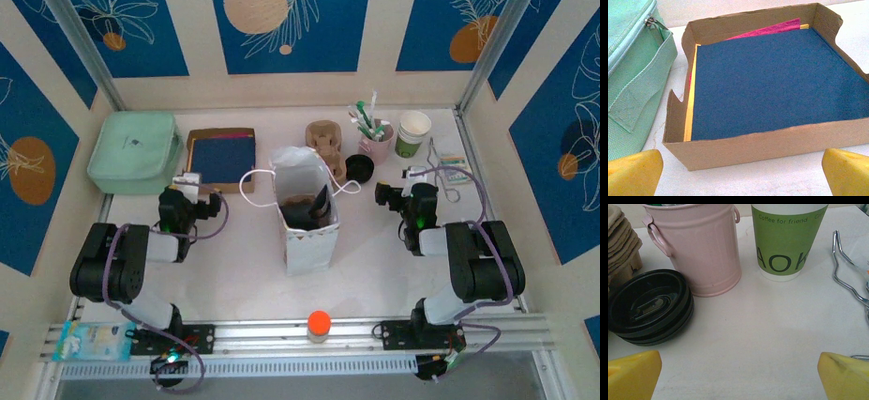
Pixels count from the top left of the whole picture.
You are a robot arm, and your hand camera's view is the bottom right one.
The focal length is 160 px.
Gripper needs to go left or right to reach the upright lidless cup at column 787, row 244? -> right
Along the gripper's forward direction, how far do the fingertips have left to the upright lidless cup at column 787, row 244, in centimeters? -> 11.5
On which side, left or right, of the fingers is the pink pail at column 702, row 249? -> left
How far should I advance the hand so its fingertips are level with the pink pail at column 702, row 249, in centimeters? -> 10.2
